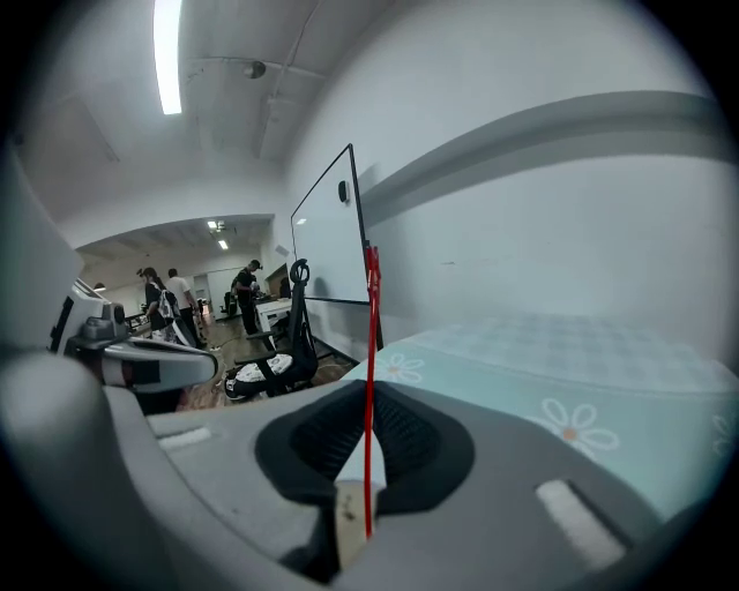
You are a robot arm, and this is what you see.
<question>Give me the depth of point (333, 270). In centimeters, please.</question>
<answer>117.6 centimeters</answer>
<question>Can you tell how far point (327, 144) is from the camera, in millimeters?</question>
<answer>1259 millimeters</answer>
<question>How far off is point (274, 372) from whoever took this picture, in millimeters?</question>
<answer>984 millimeters</answer>
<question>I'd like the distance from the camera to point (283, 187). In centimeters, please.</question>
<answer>243.7 centimeters</answer>
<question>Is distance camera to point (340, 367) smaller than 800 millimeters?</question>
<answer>No</answer>
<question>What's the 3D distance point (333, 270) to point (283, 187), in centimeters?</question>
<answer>235.4 centimeters</answer>
